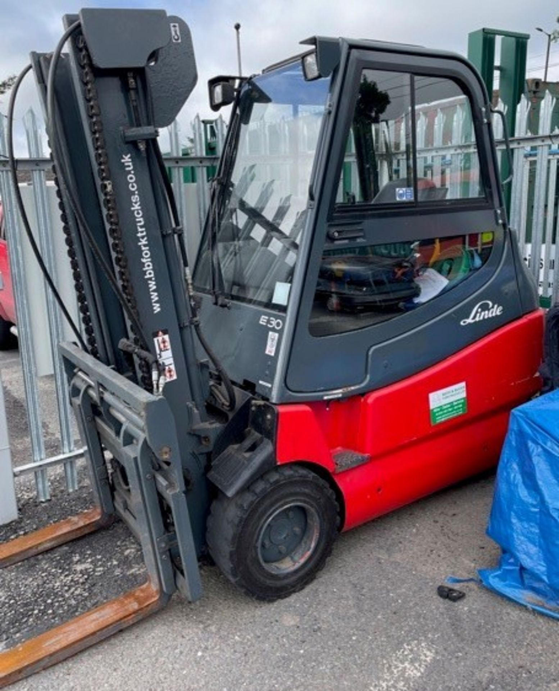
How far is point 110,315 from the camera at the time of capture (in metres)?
2.62

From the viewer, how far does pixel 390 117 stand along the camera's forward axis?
8.62ft

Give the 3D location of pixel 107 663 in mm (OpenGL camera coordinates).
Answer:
(-675, -1243, -2314)

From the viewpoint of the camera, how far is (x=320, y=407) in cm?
261

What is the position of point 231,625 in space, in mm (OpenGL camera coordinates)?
(-201, -1180, -2494)

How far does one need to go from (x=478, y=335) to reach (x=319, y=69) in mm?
1537

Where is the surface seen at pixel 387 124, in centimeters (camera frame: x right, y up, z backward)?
(49, 99, -266)

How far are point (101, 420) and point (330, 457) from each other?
1108mm

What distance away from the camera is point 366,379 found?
8.70 ft

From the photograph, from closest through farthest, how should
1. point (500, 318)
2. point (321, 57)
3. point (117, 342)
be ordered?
point (321, 57)
point (117, 342)
point (500, 318)

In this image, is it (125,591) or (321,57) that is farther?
(125,591)

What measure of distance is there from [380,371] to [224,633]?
4.26ft

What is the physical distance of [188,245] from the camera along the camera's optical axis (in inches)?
152

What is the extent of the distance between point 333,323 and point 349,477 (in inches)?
28.4

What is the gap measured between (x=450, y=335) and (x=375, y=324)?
0.46 m

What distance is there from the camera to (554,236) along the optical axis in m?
4.39

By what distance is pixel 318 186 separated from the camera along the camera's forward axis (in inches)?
94.7

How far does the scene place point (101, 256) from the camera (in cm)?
219

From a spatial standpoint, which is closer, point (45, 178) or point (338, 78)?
point (338, 78)

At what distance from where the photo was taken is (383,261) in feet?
9.02

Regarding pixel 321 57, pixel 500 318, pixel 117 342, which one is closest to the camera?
pixel 321 57

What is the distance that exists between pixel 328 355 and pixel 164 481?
86 cm
